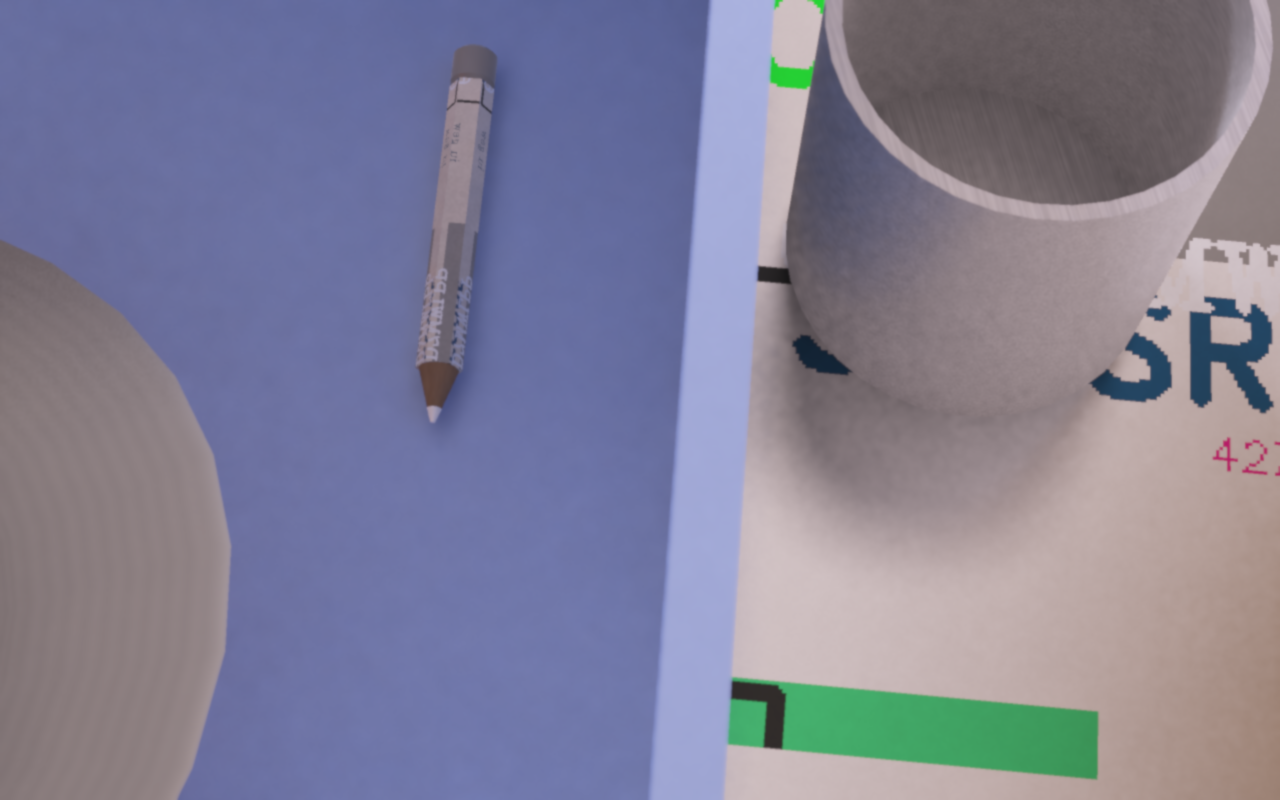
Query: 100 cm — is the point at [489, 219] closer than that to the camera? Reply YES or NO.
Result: YES
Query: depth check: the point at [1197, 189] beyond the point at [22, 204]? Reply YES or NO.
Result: NO
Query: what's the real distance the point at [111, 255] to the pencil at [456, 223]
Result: ~7.5 cm
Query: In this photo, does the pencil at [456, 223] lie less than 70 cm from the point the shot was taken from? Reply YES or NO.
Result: YES
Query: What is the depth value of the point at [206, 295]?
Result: ~46.2 cm
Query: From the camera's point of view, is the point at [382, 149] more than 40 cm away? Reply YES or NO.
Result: YES
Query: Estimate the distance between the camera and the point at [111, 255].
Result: ~46.6 cm
